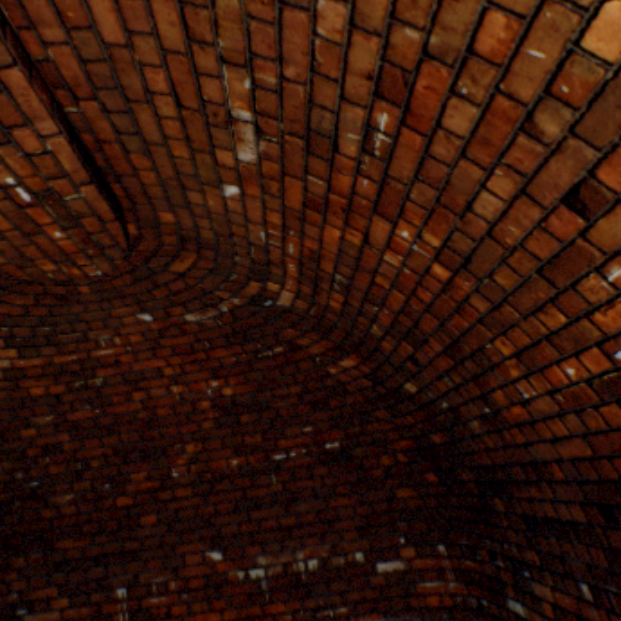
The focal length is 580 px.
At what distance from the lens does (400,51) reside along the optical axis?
142cm

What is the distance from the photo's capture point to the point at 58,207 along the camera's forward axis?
2.41 metres

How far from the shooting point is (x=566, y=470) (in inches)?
99.4

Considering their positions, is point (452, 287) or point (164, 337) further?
point (164, 337)

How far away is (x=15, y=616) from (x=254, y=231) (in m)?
3.97

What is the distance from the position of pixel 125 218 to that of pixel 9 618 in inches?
147

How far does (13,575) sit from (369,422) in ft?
10.5

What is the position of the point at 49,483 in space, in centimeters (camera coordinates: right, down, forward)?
(-216, 143, 450)

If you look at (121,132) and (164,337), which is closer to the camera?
(121,132)

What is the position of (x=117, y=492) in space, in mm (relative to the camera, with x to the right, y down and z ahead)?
(-1607, 1508, 4576)

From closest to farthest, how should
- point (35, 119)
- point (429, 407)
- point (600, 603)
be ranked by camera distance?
point (35, 119) < point (600, 603) < point (429, 407)

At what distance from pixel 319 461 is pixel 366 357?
128 cm

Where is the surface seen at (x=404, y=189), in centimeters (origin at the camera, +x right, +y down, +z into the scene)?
(29, -39, 193)

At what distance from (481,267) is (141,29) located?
1.31 m

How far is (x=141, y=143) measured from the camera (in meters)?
2.21

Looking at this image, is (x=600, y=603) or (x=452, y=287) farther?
(x=600, y=603)

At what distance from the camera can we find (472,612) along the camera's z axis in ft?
14.2

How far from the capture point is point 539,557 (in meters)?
3.15

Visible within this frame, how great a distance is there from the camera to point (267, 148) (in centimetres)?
207

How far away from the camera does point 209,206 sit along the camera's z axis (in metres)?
2.66

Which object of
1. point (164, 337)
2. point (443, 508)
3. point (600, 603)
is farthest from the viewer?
point (443, 508)

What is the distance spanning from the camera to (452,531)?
14.5 ft

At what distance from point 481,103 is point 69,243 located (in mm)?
2076
